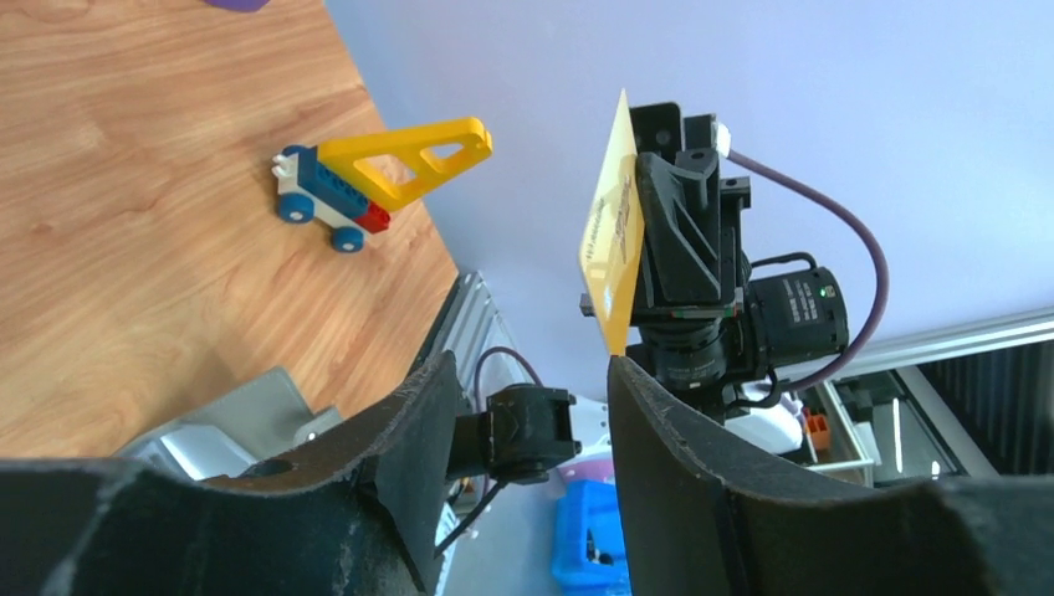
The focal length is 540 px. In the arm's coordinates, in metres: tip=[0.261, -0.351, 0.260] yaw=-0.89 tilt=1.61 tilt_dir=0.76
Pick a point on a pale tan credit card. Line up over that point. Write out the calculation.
Pale tan credit card: pixel (609, 253)
Going straight down, the gripper lands: left of the picture
Error right in the picture ≈ 0.001 m
Error up in the picture ≈ 0.036 m
Picture right, in the arm's axes = (cos(yaw), sin(yaw)) = (cos(-0.89), sin(-0.89)) = (0.629, -0.777)
Picture up, in the arm's axes = (-sin(yaw), cos(yaw)) = (0.777, 0.629)
Move = error right × picture right + error up × picture up = 0.001 × (0.629, -0.777) + 0.036 × (0.777, 0.629) = (0.029, 0.022) m
Target = tip + move = (0.261, -0.351) + (0.029, 0.022) = (0.290, -0.329) m
Length of the move = √(0.029² + 0.022²) = 0.036 m
Lined up to begin with (within 0.02 m)? 0.036 ≥ 0.02, so no
